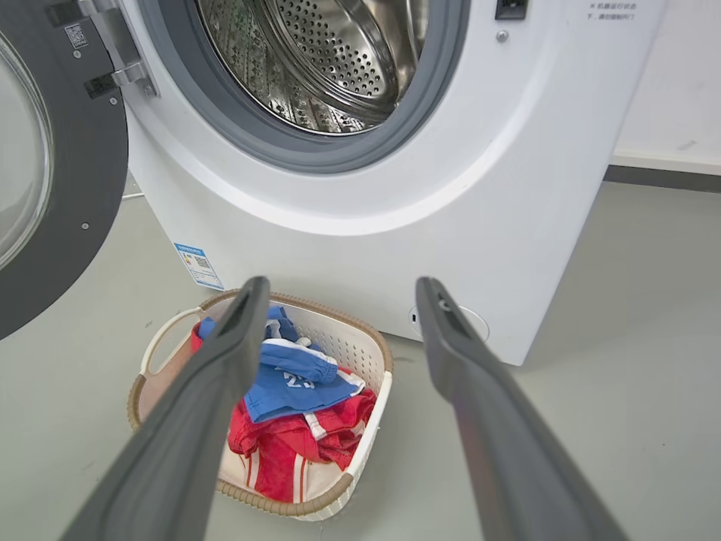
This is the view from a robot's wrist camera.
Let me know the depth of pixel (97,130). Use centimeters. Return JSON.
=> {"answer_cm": 40.6}
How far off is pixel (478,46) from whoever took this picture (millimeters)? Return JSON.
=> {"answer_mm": 306}
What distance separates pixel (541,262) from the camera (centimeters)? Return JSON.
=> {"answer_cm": 41.6}
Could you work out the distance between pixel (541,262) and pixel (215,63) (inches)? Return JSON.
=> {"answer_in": 18.1}
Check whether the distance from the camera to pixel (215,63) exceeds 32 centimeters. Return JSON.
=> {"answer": true}
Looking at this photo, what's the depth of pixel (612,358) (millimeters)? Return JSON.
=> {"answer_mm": 600}
